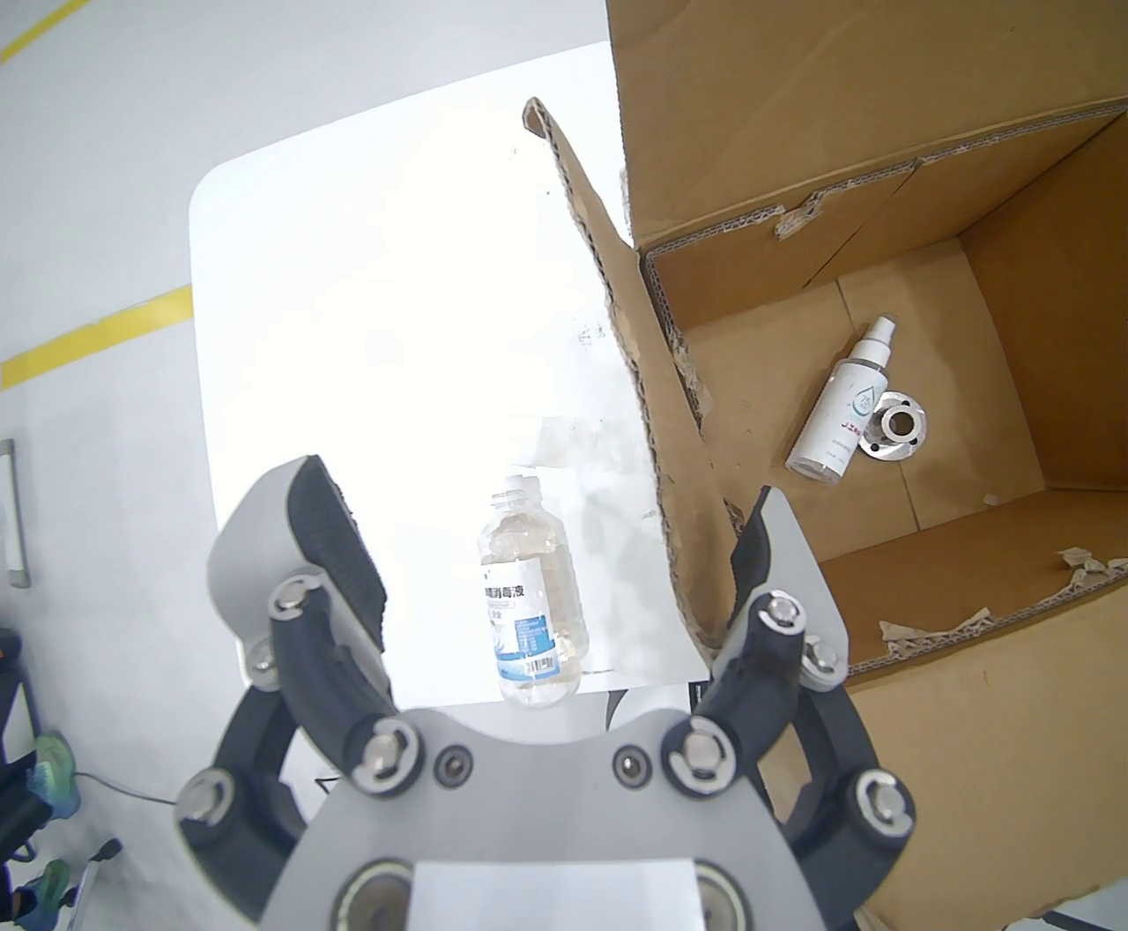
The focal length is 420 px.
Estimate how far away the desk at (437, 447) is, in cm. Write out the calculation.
Physical size ≈ 58.6 cm
Opposite edges: (385, 107), (476, 701)
Apparent size = √((476 − 385)² + (701 − 107)²) = 601 px
Distance = focal length × physical size ÷ apparent size = 420 × 58.6 ÷ 601 = 41.0 cm
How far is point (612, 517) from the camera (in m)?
0.372
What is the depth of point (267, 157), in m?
0.417
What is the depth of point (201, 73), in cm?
113.4
